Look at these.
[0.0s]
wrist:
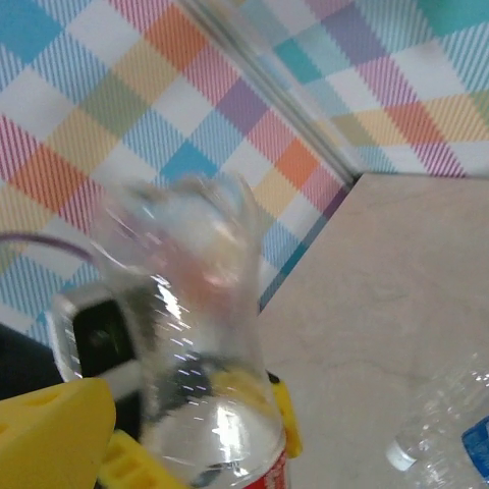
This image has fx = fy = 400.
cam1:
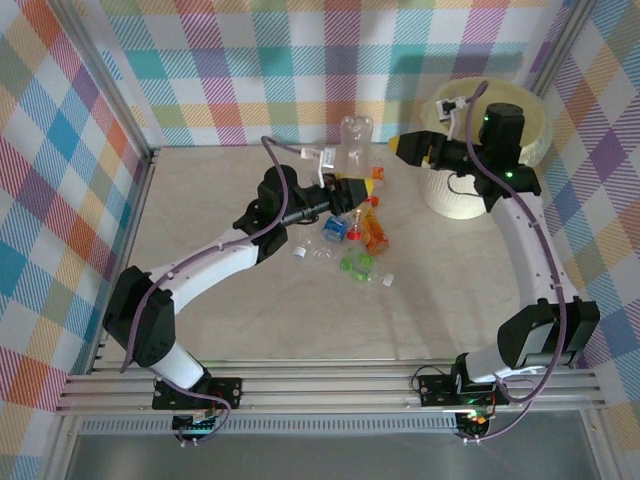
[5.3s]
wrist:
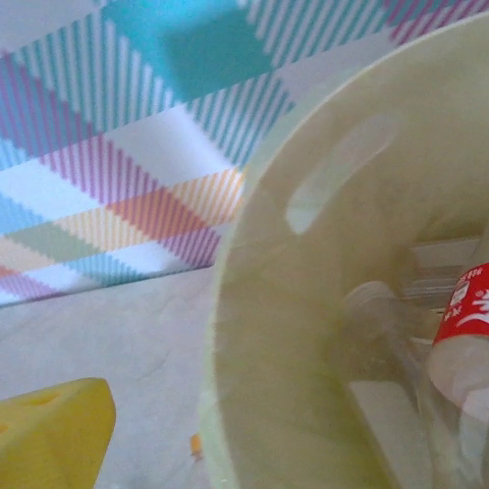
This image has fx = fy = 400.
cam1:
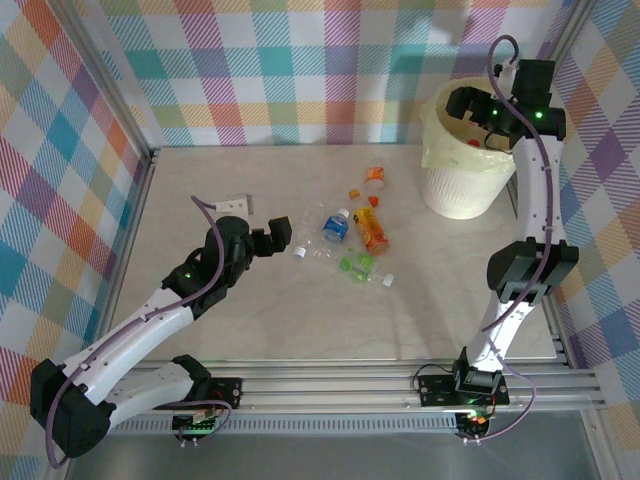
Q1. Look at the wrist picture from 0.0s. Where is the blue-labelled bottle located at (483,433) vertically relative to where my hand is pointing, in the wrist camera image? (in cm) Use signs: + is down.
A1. 24.3

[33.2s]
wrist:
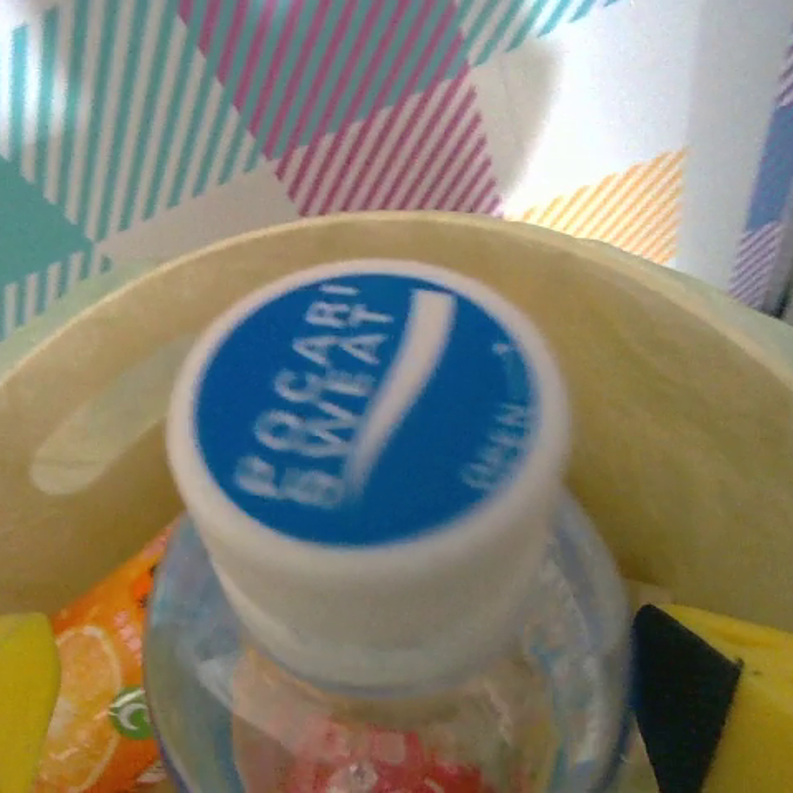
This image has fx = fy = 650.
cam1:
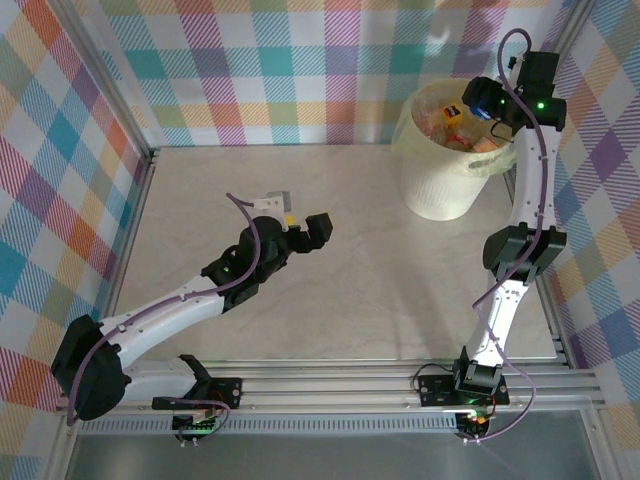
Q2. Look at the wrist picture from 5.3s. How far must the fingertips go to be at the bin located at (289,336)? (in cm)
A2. 12.2

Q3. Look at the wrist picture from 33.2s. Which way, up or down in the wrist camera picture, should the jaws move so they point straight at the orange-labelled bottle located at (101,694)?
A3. down

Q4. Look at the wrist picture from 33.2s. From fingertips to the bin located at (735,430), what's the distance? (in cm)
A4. 9.9

